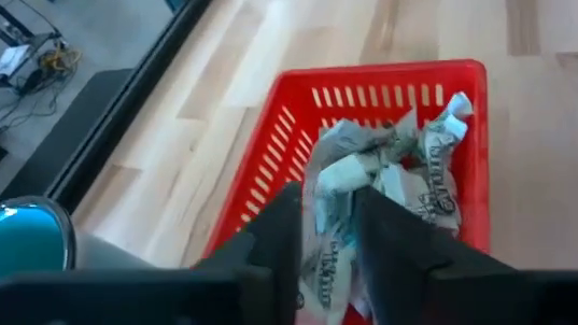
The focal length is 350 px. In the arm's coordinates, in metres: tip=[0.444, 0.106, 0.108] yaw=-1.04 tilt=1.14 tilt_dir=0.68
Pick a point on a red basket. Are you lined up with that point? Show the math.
Red basket: pixel (368, 95)
Spot straight below the gripper: (376, 297)
Gap right in the picture: about 0.019 m, ignoring height (the point only appears left of the landing spot because of the viewpoint)
Gap up in the picture: about 0.093 m
Picture right, in the arm's axes = (cos(yaw), sin(yaw)) = (cos(-1.04), sin(-1.04)) = (0.506, -0.862)
Picture up, in the arm's axes = (-sin(yaw), cos(yaw)) = (0.862, 0.506)
Move = gap right * picture right + gap up * picture up = 0.019 * (0.506, -0.862) + 0.093 * (0.862, 0.506) = (0.090, 0.031) m
New position = tip + move = (0.444, 0.106) + (0.090, 0.031) = (0.534, 0.137) m
Distance to move = sqrt(0.090^2 + 0.031^2) = 0.095 m
Lined up (within 0.02 m)? 0.095 >= 0.02, so no
